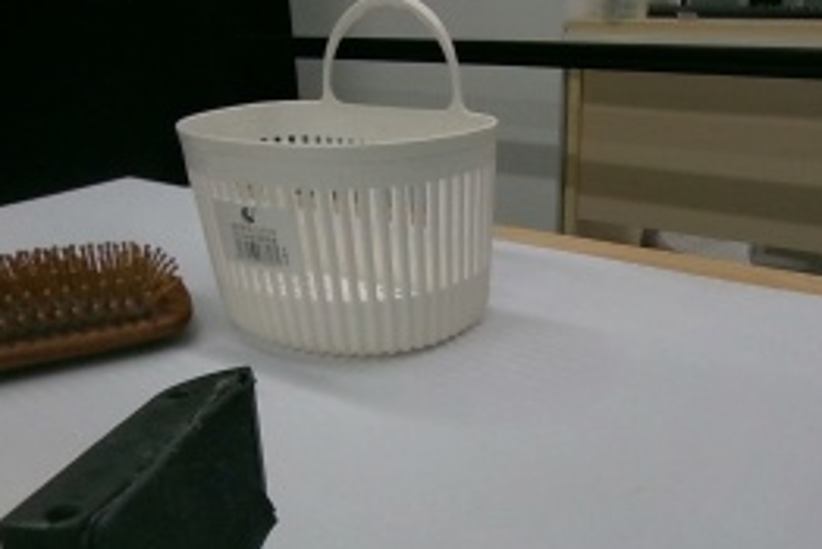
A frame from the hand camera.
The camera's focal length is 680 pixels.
The white basket is approximately 5.5 inches in width.
Measured from the camera, the small white sticker is 11.8 inches away.
